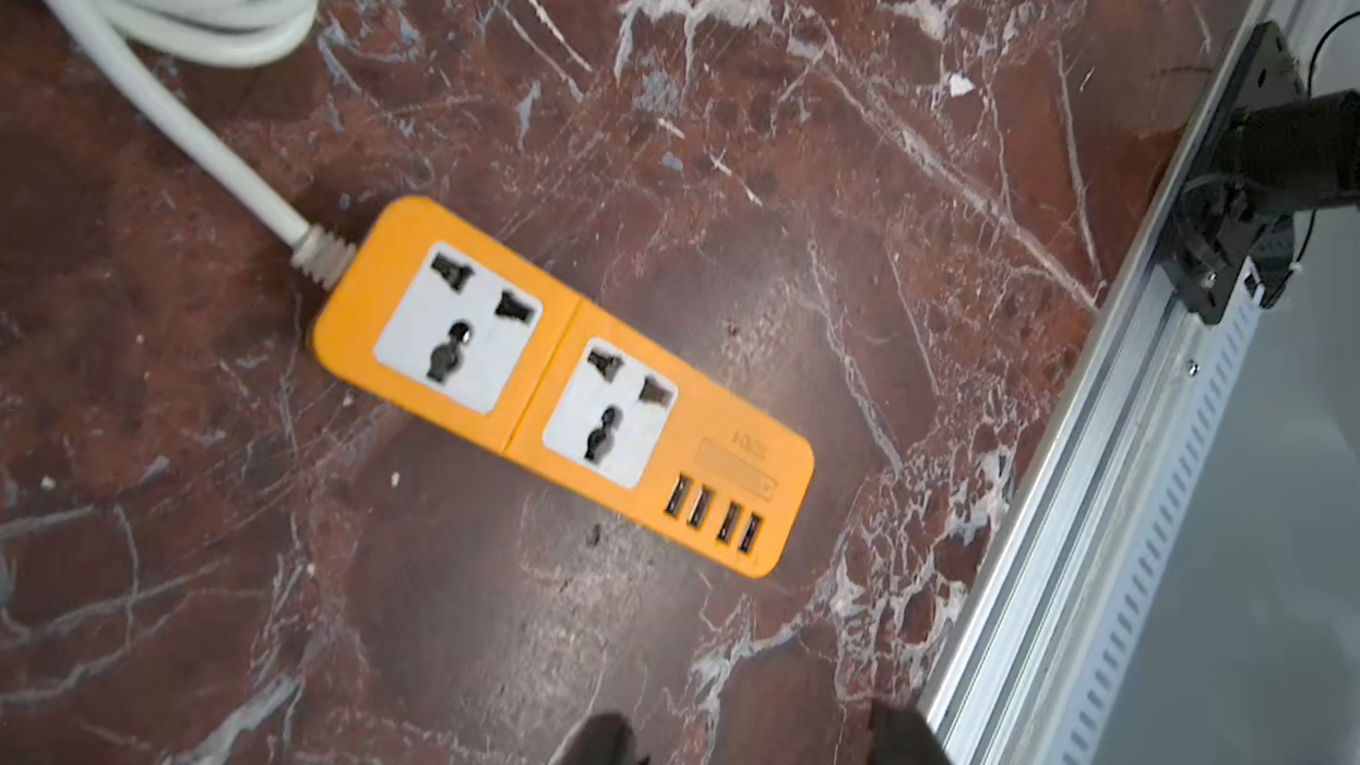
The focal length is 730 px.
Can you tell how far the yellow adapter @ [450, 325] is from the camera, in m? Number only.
0.199

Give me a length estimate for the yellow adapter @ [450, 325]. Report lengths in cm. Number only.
15.7

